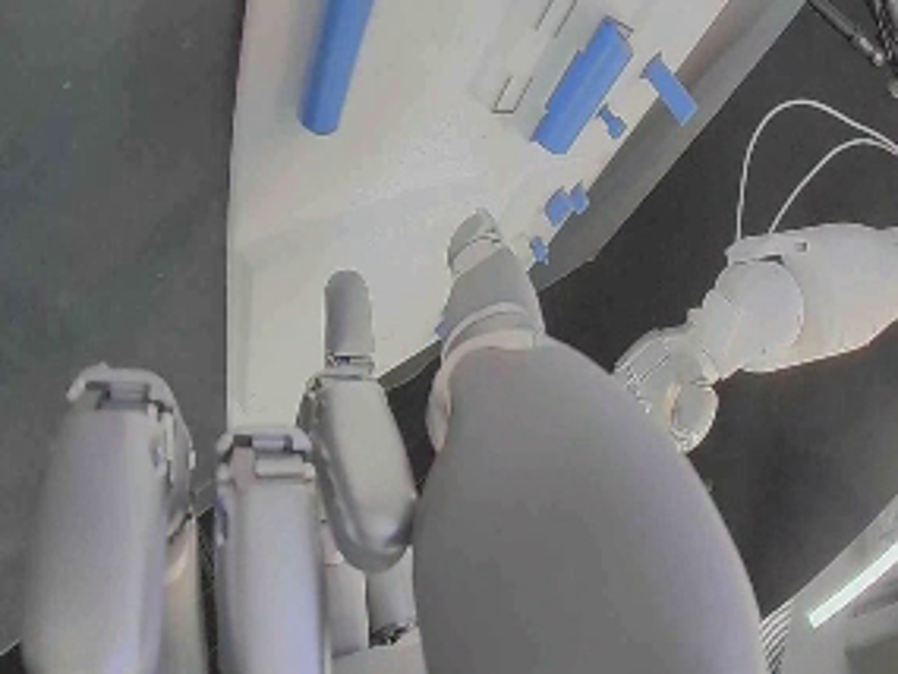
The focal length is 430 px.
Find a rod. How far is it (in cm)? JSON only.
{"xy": [345, 26], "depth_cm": 9.4}
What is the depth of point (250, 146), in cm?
12.1
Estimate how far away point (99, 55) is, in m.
0.07
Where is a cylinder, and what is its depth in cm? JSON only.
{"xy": [581, 86], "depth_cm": 17.6}
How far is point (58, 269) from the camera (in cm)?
9.9
